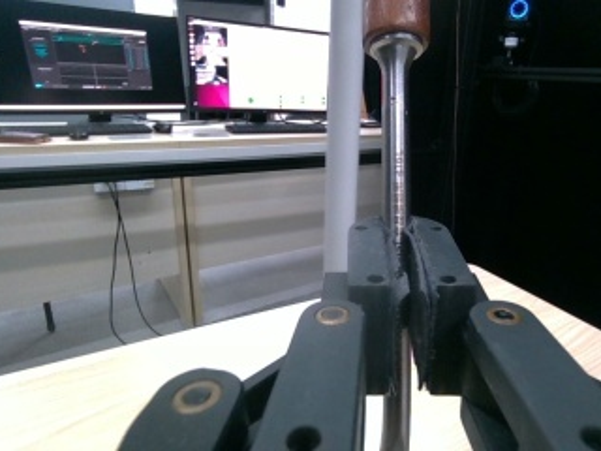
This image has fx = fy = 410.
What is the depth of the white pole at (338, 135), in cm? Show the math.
Real size ≈ 1.8 cm
Edges: (327, 135), (359, 136)
Size in the image = √((359 - 327)² + (136 - 135)²) = 32 px
Distance from the camera = focal length × real size / size in the image = 410 × 1.8 / 32 = 23.1 cm
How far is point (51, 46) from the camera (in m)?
1.344
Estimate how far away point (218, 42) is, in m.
1.579
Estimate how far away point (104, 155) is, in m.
1.155
